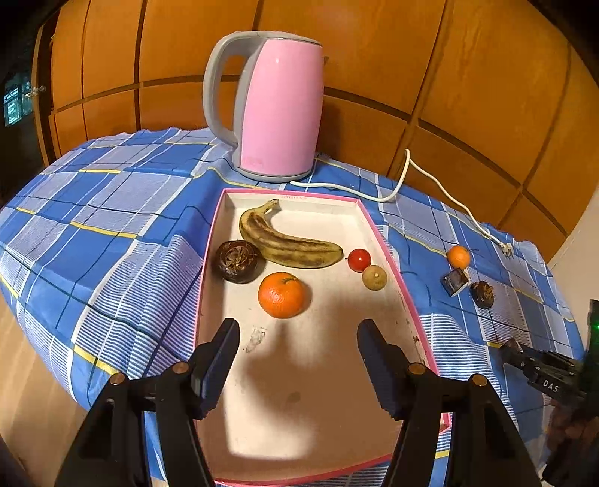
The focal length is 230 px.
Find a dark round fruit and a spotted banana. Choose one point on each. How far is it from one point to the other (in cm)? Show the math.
Dark round fruit: pixel (237, 260), depth ~ 20.3 cm
Spotted banana: pixel (288, 244), depth ~ 22.4 cm
Difference in the image plane ~ 4.8 cm
Depth difference = 22.4 - 20.3 = 2.1 cm
Total distance = sqrt(difference in the image plane**2 + depth difference**2) = sqrt(4.8**2 + 2.1**2) = 5.2 cm
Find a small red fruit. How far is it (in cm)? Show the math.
Position in the image: (359, 259)
Opposite edges: (350, 268), (367, 251)
Size in the image = sqrt((367 - 350)**2 + (268 - 251)**2) = 24 px
Actual size ~ 2.5 cm
Distance = focal length * actual size / size in the image = 230 * 2.5 / 24 = 24.0 cm
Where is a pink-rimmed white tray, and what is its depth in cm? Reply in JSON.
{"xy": [206, 277], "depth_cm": 18.5}
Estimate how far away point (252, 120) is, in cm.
28.0
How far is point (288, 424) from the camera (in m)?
0.136
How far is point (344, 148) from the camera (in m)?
0.470
